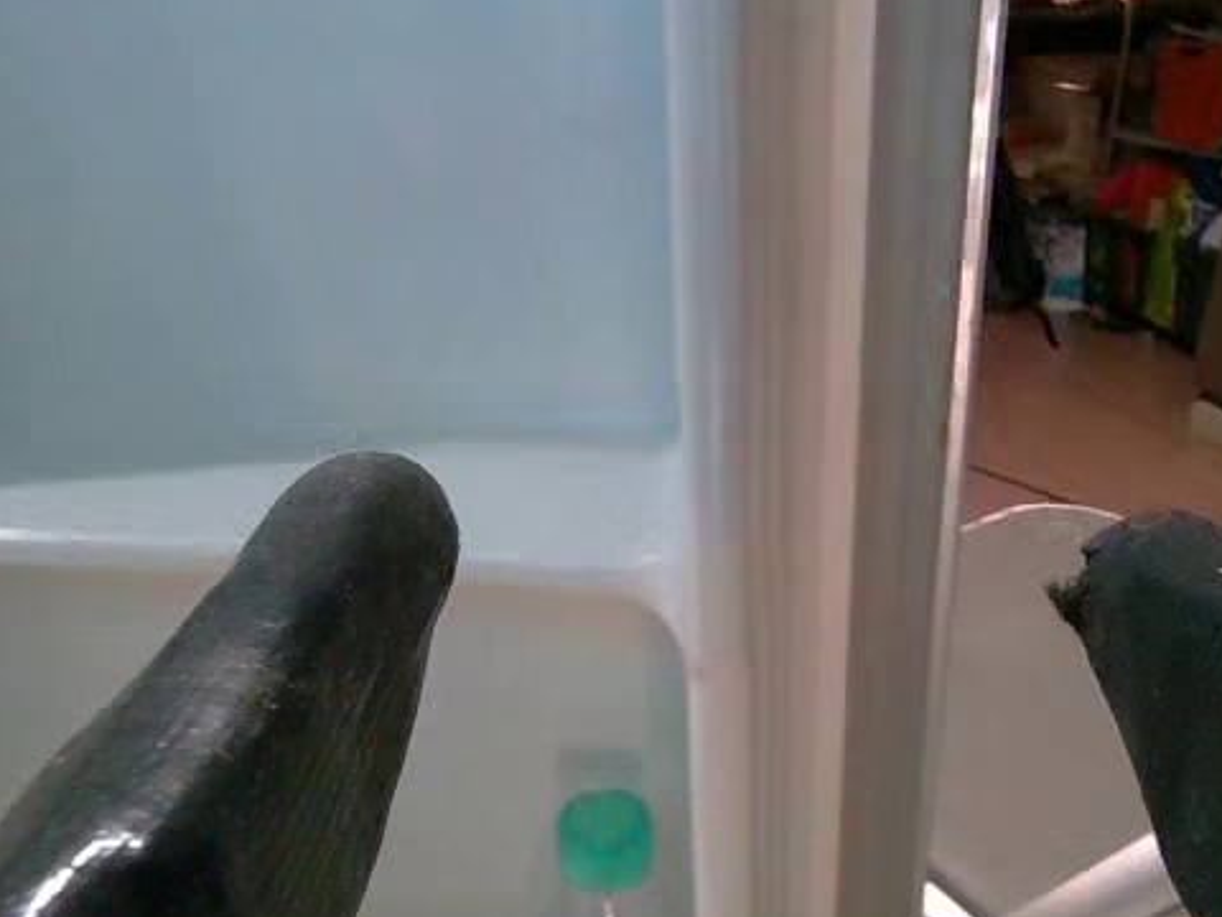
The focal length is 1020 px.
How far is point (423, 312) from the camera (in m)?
0.272
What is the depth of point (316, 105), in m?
0.250
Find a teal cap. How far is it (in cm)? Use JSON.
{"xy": [607, 829], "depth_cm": 31.2}
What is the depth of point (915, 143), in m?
0.191
